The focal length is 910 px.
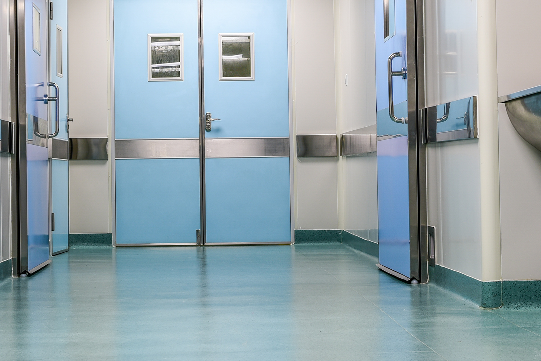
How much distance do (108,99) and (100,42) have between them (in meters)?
0.56

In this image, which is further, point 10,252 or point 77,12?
point 77,12

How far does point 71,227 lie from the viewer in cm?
880

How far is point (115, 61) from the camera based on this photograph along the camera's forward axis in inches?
345

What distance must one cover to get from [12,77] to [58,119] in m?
1.48

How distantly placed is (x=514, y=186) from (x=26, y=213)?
10.7ft

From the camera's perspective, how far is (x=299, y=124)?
8973 mm

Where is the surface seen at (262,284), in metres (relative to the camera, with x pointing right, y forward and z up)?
(-0.05, 5.61, -0.63)

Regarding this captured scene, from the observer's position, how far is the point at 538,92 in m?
3.95

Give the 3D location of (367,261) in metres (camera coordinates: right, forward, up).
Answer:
(0.74, 7.16, -0.61)

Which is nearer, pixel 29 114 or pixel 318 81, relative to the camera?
pixel 29 114

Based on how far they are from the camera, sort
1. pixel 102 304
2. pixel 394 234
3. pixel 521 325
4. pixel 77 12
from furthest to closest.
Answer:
1. pixel 77 12
2. pixel 394 234
3. pixel 102 304
4. pixel 521 325

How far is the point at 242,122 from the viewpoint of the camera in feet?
29.2

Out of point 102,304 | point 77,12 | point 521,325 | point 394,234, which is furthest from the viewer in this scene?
point 77,12

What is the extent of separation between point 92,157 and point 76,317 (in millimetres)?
4565

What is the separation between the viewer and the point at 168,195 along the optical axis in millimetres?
8822

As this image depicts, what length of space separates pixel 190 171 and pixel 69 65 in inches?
61.6

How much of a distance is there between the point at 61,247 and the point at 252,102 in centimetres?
233

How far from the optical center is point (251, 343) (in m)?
3.64

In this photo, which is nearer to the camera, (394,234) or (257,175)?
(394,234)

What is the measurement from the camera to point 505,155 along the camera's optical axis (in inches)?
175

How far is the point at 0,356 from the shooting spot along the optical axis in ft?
11.1

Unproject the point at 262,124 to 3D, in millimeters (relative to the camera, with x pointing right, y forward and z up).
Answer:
(-86, 8939, 555)
